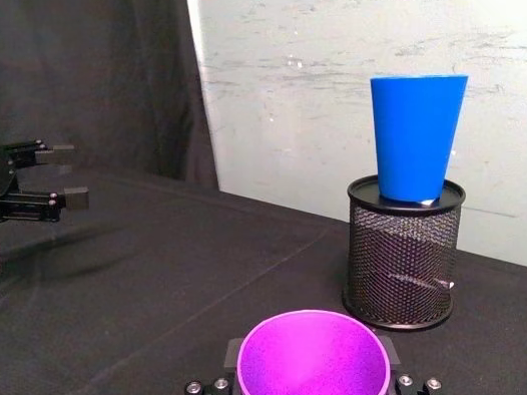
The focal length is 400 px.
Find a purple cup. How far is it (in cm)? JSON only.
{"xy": [314, 374], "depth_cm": 16.8}
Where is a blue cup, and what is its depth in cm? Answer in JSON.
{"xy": [417, 137], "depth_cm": 25.3}
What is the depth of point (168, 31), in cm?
88.3
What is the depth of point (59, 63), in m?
0.75
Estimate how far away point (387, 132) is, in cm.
26.4
